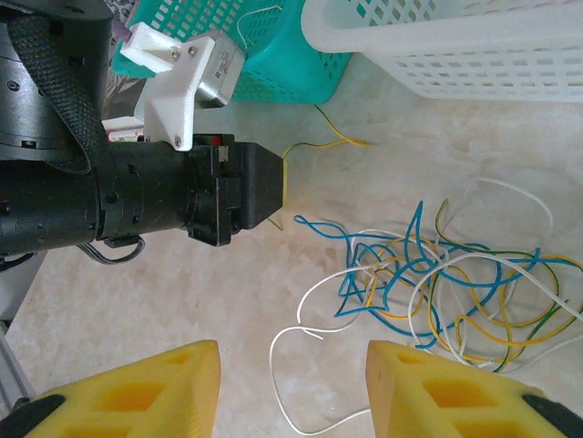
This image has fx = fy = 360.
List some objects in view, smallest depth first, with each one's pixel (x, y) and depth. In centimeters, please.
- white plastic basket: [488, 49], 14.2 cm
- yellow wire: [506, 324], 19.0 cm
- teal plastic basket: [281, 66], 25.0 cm
- yellow wire: [358, 142], 28.9 cm

